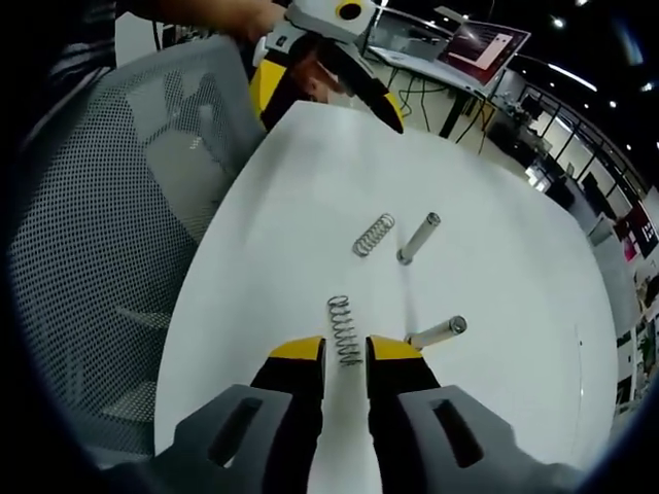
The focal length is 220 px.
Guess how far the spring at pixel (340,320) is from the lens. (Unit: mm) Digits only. 154
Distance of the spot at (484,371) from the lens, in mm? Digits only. 142
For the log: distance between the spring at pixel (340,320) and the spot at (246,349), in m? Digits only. 0.071
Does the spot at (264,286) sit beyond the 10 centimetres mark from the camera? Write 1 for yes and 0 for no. 1
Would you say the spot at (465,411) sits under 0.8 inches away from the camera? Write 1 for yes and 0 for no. 0
